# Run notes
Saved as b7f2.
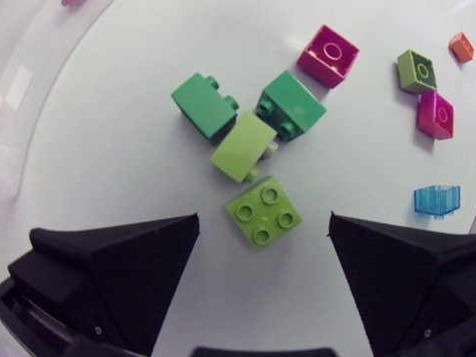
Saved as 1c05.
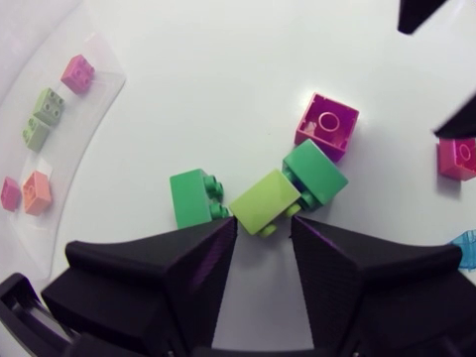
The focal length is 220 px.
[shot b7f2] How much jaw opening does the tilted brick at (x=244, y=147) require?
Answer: Maybe 1.9 centimetres.
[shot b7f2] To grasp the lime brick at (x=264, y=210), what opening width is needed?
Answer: About 3.1 centimetres.
